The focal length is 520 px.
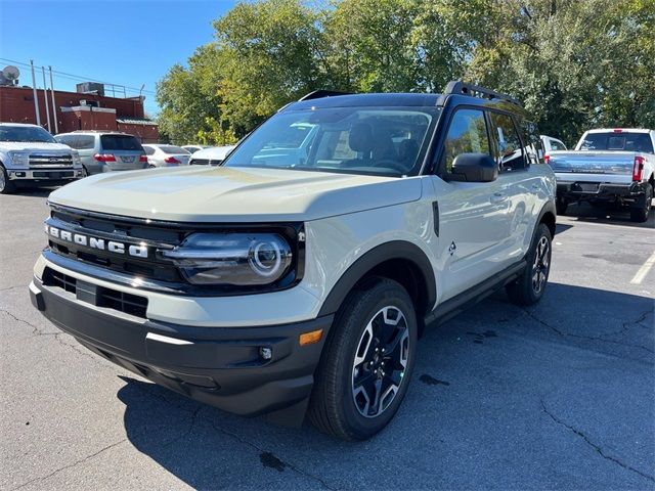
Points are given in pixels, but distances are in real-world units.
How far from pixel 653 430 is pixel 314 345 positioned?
7.12 feet

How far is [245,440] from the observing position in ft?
9.26

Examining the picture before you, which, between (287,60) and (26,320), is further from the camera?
(287,60)

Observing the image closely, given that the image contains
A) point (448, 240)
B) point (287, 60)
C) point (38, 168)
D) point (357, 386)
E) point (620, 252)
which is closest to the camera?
point (357, 386)

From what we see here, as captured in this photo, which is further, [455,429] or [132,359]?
[455,429]

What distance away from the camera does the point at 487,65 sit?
22.0 meters

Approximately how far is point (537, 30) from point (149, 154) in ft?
54.3

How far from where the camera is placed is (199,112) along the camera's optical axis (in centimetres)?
4244

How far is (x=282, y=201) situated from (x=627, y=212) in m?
13.0

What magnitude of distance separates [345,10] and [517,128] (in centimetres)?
2111

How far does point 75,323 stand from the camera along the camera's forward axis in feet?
8.42

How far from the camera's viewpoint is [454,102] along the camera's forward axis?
362cm

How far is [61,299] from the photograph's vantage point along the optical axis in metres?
2.63

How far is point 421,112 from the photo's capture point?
3.53m

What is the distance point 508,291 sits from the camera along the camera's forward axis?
5211 millimetres

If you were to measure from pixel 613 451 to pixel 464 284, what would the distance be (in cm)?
135

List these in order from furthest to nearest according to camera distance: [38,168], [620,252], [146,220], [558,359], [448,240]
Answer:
[38,168] → [620,252] → [558,359] → [448,240] → [146,220]

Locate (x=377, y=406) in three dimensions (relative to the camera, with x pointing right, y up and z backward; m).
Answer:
(0.28, -0.89, -2.87)

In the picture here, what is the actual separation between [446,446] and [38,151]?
13.7m

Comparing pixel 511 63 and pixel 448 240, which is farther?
pixel 511 63

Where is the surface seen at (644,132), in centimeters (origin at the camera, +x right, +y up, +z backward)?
(780, 279, -1273)

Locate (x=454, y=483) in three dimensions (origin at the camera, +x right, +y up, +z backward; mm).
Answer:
(619, -1155, -2510)

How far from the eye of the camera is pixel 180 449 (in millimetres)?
2713
